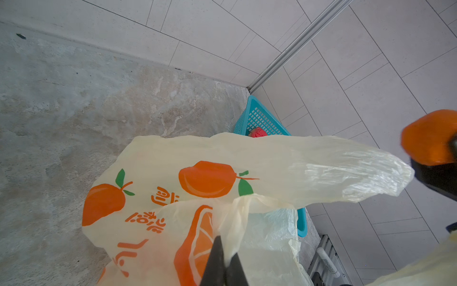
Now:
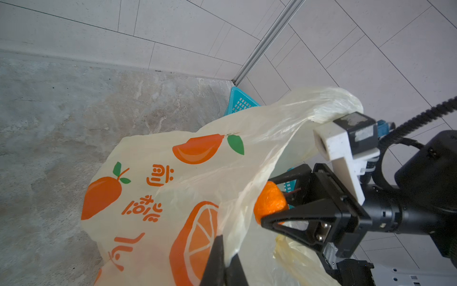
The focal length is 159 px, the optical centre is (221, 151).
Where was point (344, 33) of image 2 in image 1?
[368, 58]
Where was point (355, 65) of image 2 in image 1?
[375, 91]
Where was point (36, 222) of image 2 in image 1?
[46, 209]
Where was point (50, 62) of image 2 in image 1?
[77, 47]
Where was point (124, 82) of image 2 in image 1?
[145, 76]
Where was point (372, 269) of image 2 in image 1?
moved
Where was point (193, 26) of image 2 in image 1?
[219, 30]
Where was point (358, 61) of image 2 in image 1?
[378, 88]
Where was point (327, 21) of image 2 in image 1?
[351, 44]
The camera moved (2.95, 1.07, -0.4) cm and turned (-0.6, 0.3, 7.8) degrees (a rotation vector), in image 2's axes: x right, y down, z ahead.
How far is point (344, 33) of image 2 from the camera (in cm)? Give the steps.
Same point in image 1: (368, 58)
Lens distortion: small, but non-square pixels can throw off triangulation
Estimated depth ≈ 55.3 cm
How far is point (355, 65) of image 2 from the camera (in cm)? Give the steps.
Same point in image 1: (375, 91)
Lens distortion: small, but non-square pixels can throw off triangulation
Estimated depth ≈ 55.3 cm
